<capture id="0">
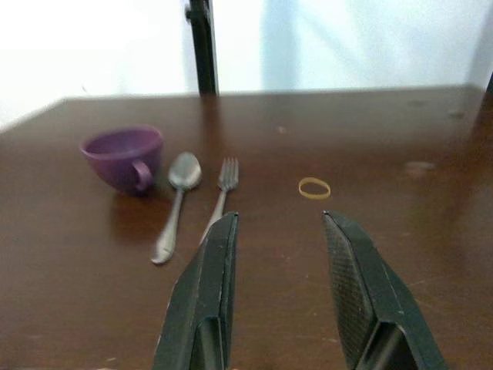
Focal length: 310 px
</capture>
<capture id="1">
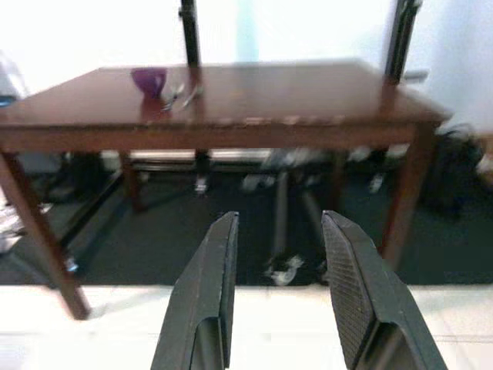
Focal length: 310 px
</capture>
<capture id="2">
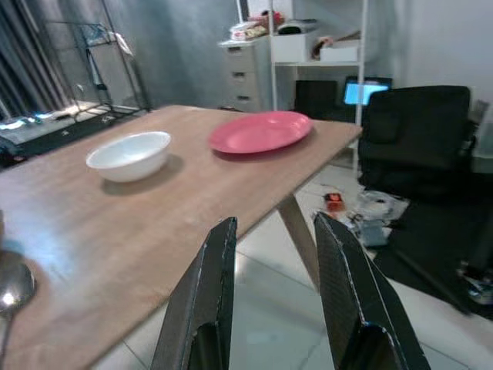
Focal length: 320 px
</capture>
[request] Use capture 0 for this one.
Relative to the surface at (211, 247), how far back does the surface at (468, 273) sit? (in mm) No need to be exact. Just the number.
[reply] 187
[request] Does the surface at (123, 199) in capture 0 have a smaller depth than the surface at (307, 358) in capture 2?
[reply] yes
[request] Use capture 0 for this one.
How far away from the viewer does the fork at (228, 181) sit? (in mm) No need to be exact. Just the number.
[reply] 397
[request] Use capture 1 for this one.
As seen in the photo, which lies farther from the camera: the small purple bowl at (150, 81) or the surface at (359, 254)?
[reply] small purple bowl at (150, 81)
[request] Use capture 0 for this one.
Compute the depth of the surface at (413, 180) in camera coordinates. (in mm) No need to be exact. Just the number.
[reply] 389
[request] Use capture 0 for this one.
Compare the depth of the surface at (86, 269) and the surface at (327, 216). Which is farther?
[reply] surface at (86, 269)
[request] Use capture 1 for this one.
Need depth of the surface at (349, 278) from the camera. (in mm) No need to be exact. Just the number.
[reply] 82
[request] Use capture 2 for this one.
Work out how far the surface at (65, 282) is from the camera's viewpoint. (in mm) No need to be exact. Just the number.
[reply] 365
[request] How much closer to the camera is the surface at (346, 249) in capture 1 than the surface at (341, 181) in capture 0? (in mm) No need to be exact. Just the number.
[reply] 307
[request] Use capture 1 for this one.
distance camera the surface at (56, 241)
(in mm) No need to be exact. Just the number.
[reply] 857
